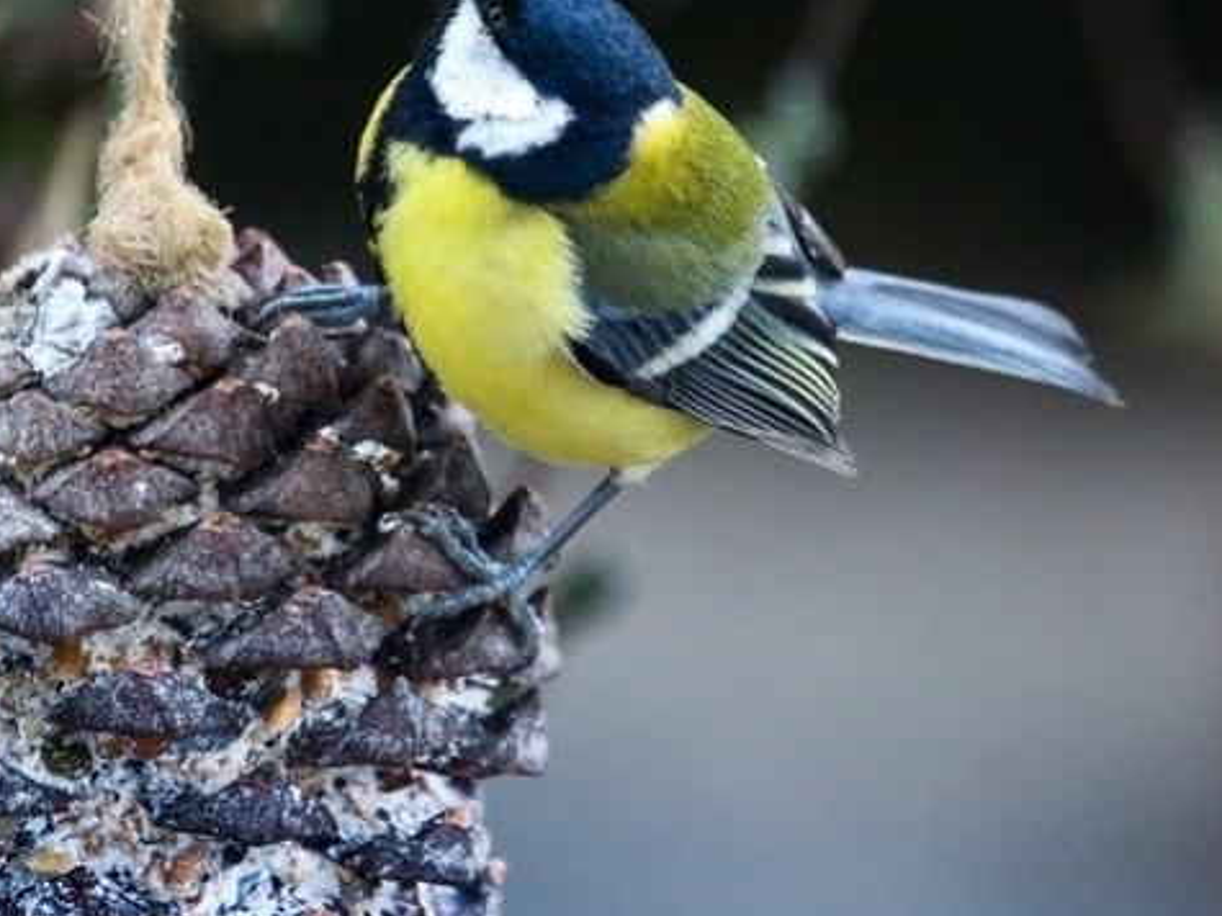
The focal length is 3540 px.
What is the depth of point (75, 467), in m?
0.396
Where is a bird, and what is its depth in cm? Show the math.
Location: (618, 253)
Endpoints: (371, 114), (1112, 400)
Size in the image = √((1112 - 371)² + (400 - 114)²) = 794 px
Real size ≈ 10.8 cm
Distance from the camera = focal length · real size / size in the image = 3540 · 10.8 / 794 = 48.2 cm
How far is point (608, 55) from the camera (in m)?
0.475
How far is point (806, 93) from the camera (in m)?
0.576
